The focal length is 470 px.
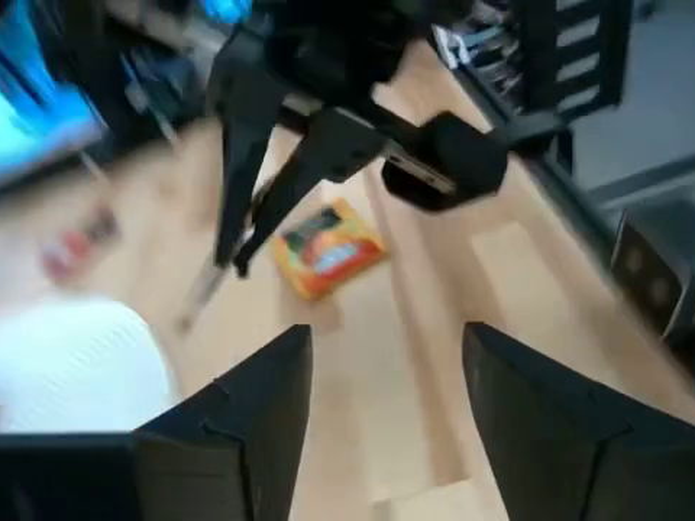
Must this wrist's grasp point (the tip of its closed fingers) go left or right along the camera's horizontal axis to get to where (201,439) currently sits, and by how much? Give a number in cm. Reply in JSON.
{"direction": "left", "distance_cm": 2.8}

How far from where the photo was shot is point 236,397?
7.0 cm

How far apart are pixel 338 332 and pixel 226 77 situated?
15.8 centimetres

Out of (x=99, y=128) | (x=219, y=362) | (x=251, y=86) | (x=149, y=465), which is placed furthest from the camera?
(x=99, y=128)

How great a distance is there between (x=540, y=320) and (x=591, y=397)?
188 mm

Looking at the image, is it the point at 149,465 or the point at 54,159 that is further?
the point at 54,159

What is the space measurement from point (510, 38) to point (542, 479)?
57.4cm

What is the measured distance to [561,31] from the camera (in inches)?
20.92

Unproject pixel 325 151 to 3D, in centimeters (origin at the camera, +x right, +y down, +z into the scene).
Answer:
(-0.9, -4.5, 19.4)

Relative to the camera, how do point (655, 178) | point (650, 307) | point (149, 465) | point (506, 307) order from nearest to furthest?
point (149, 465) < point (650, 307) < point (506, 307) < point (655, 178)

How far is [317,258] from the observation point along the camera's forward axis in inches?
12.57

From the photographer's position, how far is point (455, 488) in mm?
203

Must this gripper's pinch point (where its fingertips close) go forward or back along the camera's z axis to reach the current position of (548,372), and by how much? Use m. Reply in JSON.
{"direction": "back", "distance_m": 0.032}

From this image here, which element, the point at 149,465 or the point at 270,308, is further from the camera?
the point at 270,308

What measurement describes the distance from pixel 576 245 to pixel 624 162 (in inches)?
54.62

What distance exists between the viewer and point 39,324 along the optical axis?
1.209ft

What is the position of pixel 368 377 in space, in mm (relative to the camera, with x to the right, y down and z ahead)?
(11, 63, 253)

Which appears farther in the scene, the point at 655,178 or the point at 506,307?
the point at 655,178

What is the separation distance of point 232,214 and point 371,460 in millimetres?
132

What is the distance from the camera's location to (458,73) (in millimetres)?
432

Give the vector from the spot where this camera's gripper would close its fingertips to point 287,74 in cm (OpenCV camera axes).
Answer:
(-3.3, -9.2, 7.1)

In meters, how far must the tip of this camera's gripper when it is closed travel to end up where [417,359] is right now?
0.148

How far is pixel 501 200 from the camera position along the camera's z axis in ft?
1.015

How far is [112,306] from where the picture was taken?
0.357 meters

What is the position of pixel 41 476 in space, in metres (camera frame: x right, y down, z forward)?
(-0.023, 0.016, 0.035)

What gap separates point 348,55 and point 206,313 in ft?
0.676

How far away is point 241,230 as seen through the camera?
20.2 cm
